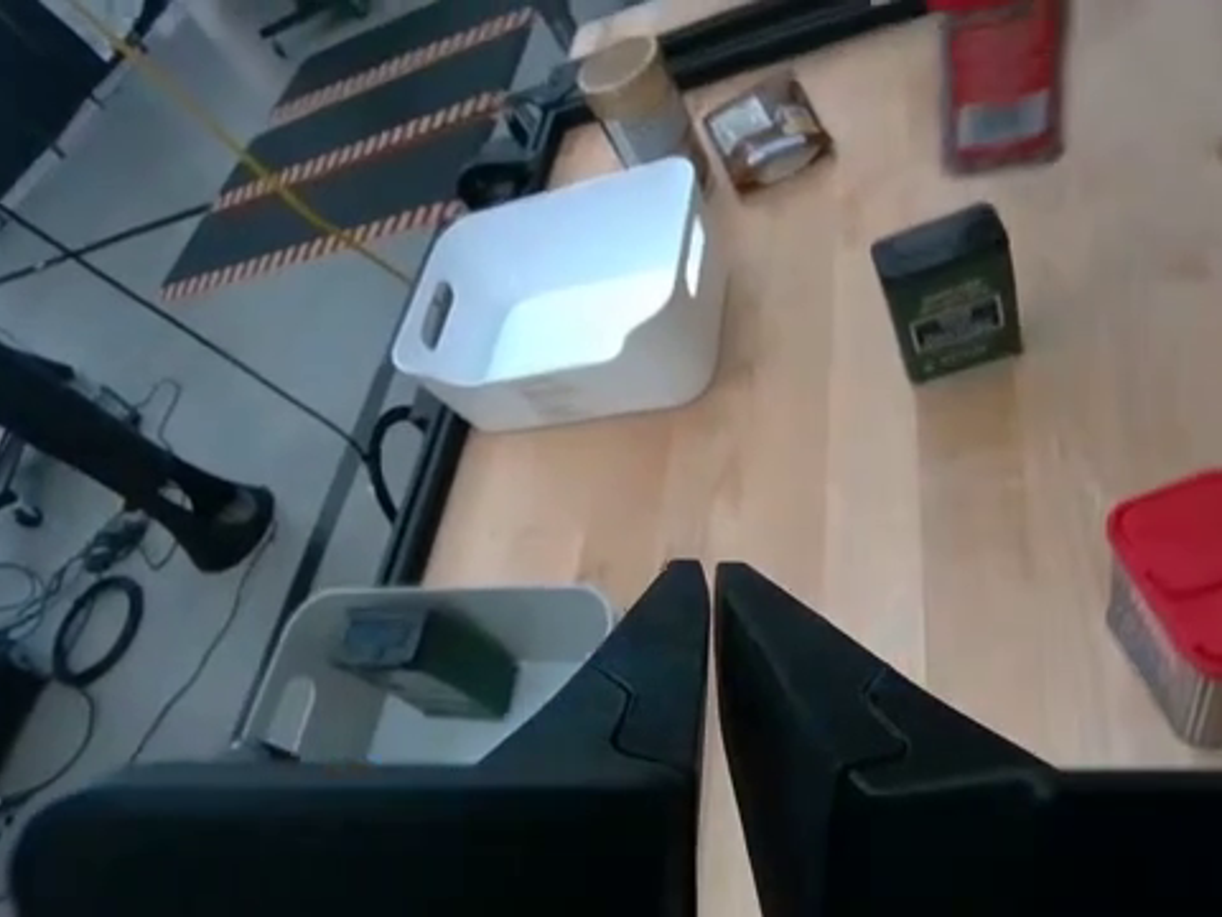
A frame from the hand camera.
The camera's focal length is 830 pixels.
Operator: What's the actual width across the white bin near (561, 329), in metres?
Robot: 0.216 m
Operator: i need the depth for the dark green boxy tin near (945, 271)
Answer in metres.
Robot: 0.377 m
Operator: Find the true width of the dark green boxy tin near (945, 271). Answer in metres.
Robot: 0.057 m
